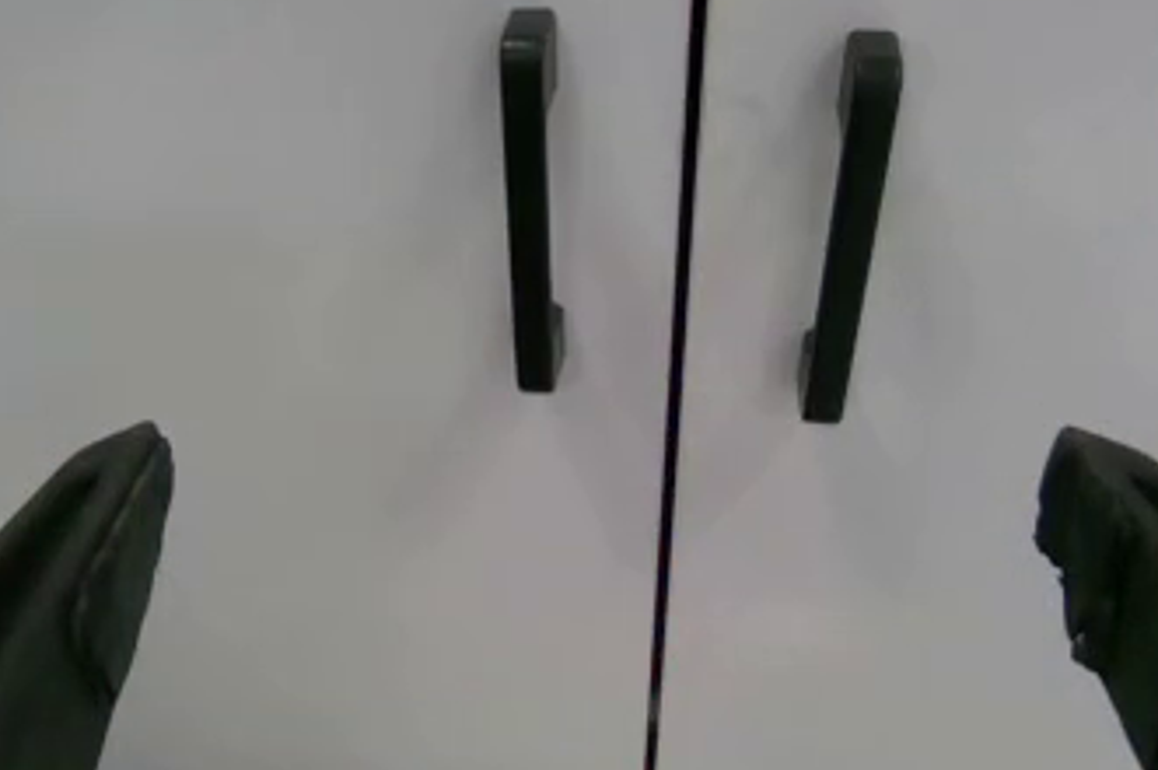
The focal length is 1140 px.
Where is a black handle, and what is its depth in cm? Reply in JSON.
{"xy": [869, 50], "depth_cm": 26.4}
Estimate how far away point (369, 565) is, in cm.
40.4
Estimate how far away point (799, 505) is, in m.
0.363
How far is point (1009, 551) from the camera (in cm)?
36.3
